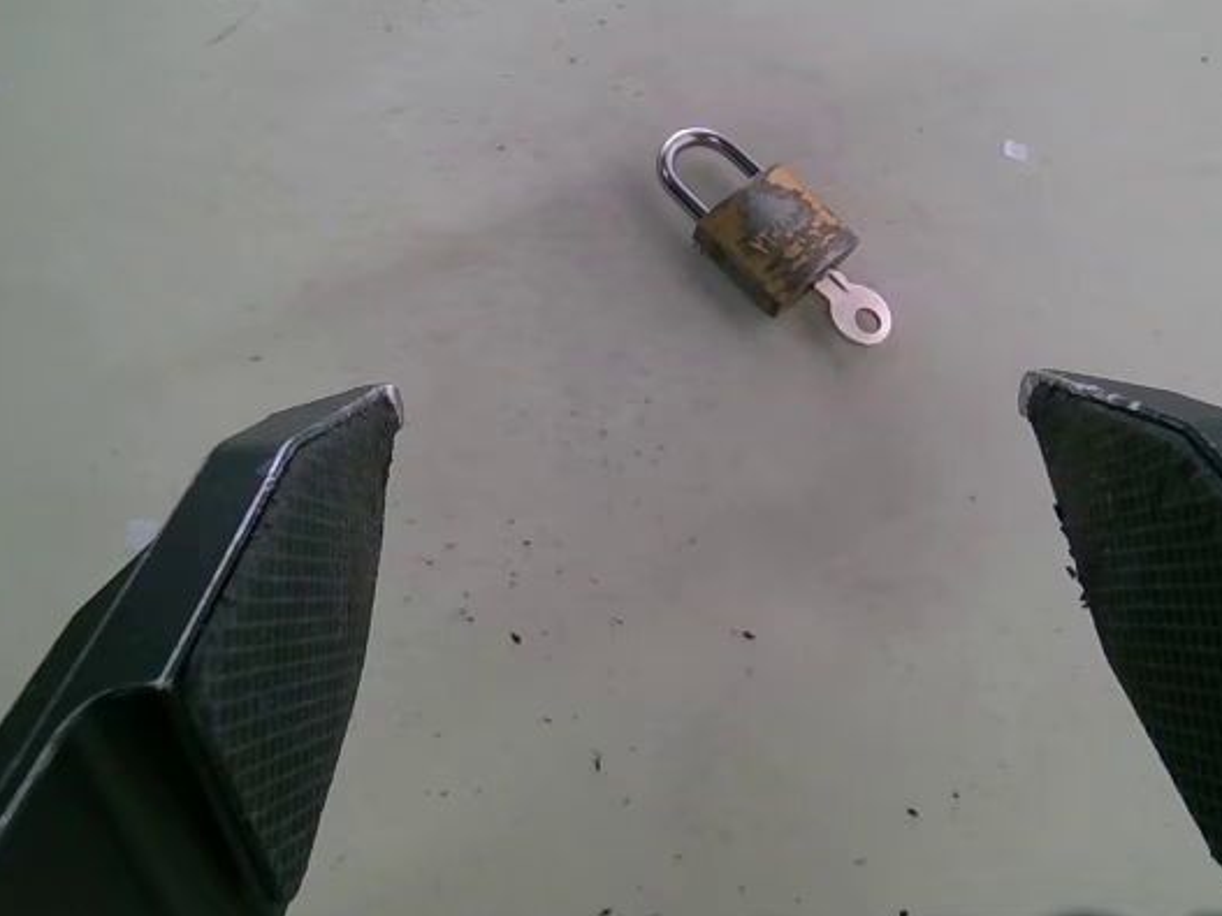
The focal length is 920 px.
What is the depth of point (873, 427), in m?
0.17
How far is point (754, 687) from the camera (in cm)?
14.8
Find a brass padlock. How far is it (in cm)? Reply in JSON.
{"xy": [773, 237], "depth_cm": 17.8}
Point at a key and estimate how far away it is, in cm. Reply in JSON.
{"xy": [849, 309], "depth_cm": 18.2}
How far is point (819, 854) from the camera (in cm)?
13.2
